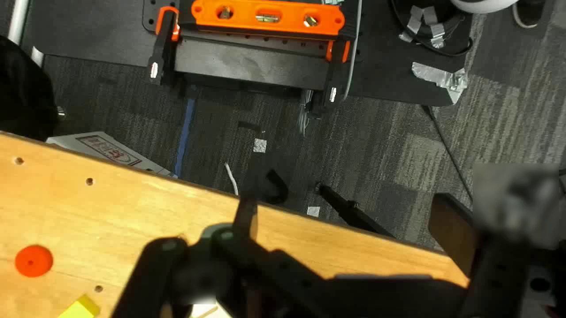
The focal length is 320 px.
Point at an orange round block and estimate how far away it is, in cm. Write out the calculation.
Position in the image: (34, 257)
Edges: (34, 245), (34, 276)
Size in the image = 276 - 245 = 31 px
Actual size ≈ 3.7 cm
Depth = focal length · actual size / size in the image = 320 · 3.7 / 31 = 38.2 cm
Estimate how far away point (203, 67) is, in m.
0.463
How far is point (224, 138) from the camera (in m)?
1.325
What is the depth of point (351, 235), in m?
0.410
